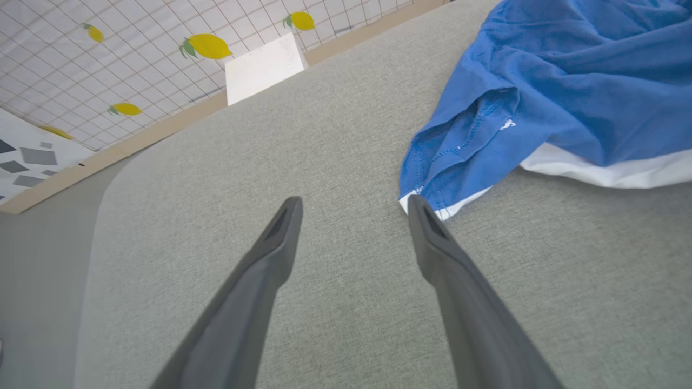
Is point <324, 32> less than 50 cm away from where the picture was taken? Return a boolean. False
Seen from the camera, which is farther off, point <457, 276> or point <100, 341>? point <100, 341>
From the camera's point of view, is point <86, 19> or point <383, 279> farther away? point <86, 19>
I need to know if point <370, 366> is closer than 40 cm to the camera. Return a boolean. True
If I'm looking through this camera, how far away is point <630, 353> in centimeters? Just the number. 14.0
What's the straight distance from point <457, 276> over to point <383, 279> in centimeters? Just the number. 12.3
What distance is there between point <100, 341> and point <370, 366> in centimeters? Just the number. 28.1
